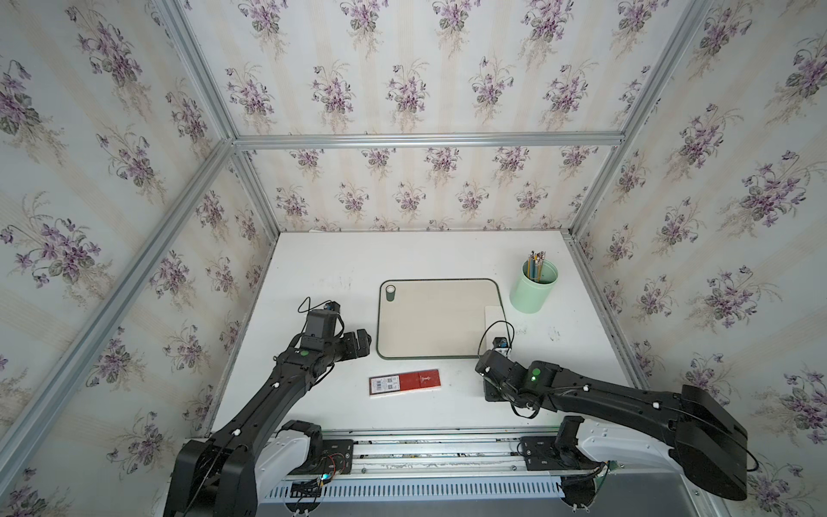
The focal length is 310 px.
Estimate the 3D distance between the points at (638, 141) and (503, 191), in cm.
41.6
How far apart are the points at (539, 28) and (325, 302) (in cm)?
87.7
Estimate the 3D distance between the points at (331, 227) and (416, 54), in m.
0.681
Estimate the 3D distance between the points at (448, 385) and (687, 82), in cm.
98.5
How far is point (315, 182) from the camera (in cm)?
111.3
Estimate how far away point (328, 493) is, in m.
0.702
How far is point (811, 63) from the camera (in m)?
0.562
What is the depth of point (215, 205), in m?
0.909
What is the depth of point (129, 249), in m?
0.639
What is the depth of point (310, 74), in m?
0.848
